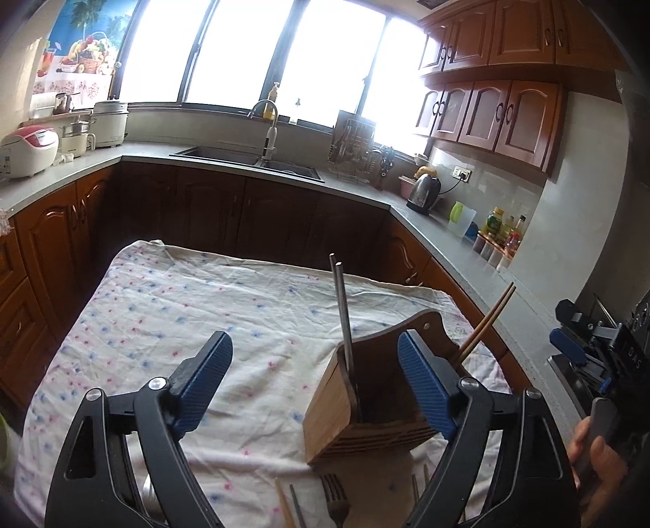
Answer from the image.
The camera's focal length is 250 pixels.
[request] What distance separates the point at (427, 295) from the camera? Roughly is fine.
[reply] Roughly 0.6 meters.
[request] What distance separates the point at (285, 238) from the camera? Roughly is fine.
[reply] Roughly 1.3 meters.
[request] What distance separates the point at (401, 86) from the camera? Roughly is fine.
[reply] Roughly 1.5 meters.
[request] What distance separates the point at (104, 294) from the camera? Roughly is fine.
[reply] Roughly 0.3 meters.
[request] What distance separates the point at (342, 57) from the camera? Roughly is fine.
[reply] Roughly 1.4 meters.
